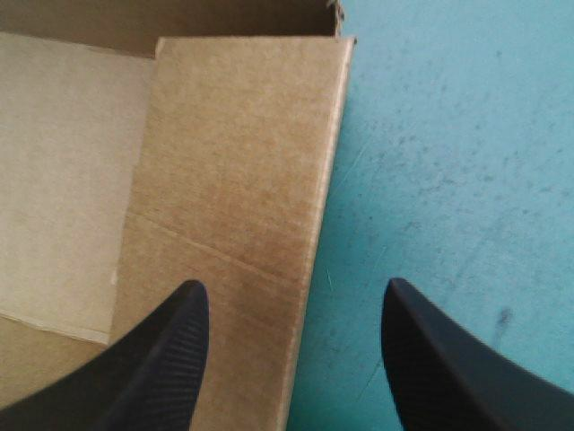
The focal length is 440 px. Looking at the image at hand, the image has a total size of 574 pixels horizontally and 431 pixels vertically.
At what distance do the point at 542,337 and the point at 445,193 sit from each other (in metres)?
0.091

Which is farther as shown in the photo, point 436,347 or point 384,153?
point 384,153

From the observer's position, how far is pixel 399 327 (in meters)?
0.103

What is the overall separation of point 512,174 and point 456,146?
33mm

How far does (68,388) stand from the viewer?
71mm

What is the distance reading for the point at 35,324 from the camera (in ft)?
0.904

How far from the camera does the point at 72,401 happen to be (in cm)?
6.7

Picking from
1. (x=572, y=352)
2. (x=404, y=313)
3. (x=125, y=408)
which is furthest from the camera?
(x=572, y=352)

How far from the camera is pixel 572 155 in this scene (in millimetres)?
242

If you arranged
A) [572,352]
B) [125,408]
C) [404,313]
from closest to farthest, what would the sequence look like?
1. [125,408]
2. [404,313]
3. [572,352]

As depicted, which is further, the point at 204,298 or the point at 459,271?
the point at 459,271

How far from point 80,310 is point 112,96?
13.2 centimetres

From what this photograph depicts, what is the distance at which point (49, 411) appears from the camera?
0.208 ft

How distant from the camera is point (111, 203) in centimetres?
27.1

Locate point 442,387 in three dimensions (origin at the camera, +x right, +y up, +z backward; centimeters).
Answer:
(2.8, -3.4, -7.9)

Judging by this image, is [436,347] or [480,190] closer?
[436,347]

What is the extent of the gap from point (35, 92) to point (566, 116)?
313 millimetres

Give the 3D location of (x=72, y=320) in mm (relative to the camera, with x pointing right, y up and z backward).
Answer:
(-130, -76, -272)

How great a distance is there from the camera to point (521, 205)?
244 mm

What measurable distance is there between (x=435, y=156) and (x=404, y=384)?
0.173 meters

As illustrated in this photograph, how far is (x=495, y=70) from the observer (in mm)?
249

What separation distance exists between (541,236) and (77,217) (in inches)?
10.55

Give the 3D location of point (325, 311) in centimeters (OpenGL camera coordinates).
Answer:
(2.3, -6.7, -25.6)
